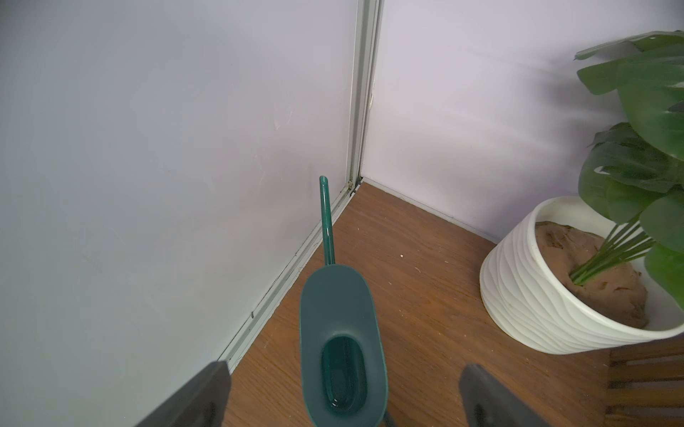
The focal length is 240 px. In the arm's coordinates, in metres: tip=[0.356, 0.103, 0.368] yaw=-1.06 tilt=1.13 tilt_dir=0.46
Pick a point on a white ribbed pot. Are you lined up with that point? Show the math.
White ribbed pot: at (547, 303)
Going straight down, the gripper lands at: (321, 413)
Error right in the image ≈ 0.288 m
Error up in the image ≈ 0.102 m
Image right, in the arm's axes = (cos(yaw), sin(yaw)) = (cos(-1.06), sin(-1.06)) = (0.489, -0.872)
Image up, in the arm's axes = (-sin(yaw), cos(yaw)) = (0.872, 0.489)
Move = error right × image right + error up × image up = 0.288 × (0.489, -0.872) + 0.102 × (0.872, 0.489) = (0.230, -0.201) m
Goal = tip + move = (0.356, 0.103) + (0.230, -0.201) = (0.586, -0.098) m
Length of the move = √(0.230² + (-0.201)²) = 0.305 m
Lined up (within 0.02 m)? 0.305 ≥ 0.02, so no
